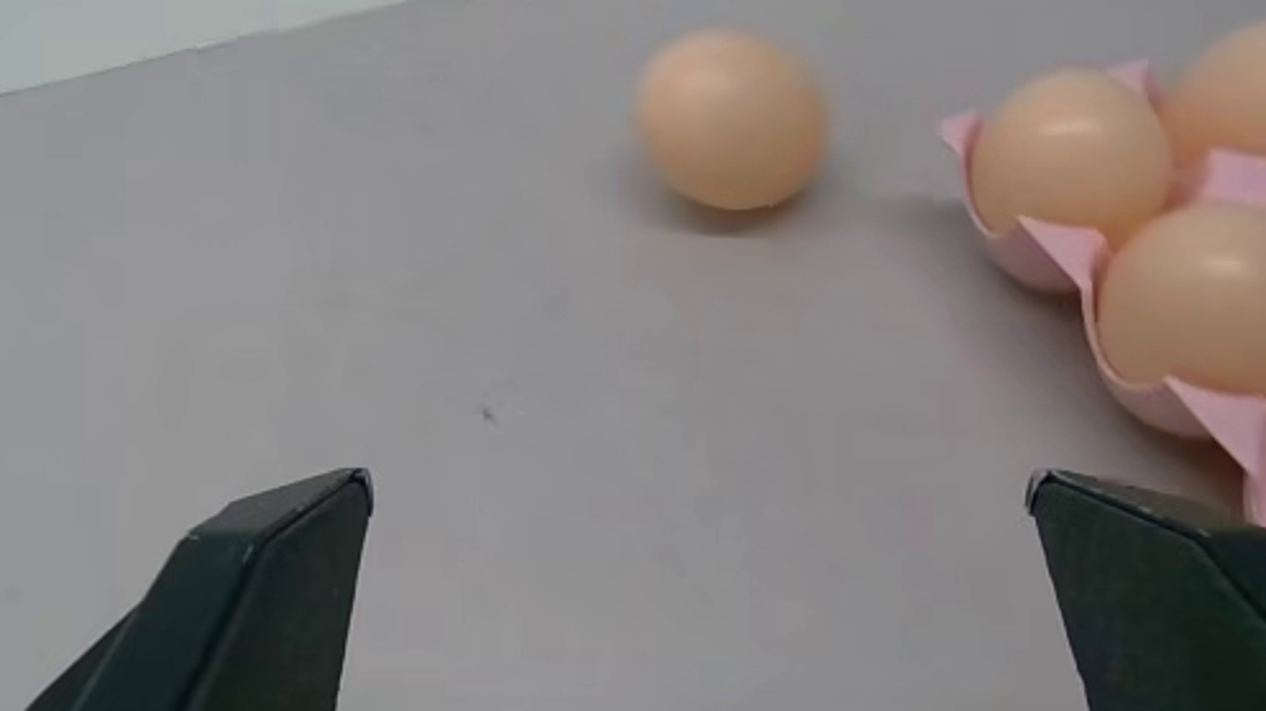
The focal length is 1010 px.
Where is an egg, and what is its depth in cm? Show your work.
Location: (1216, 292)
Endpoints: (1207, 388), (1234, 206)
Apparent size = √((1234 - 1207)² + (388 - 206)²) = 184 px
Real size ≈ 3.3 cm
Depth = focal length · real size / apparent size = 1010 · 3.3 / 184 = 18.1 cm
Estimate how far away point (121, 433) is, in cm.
20.1
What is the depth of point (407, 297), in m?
0.224
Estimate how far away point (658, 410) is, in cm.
20.5
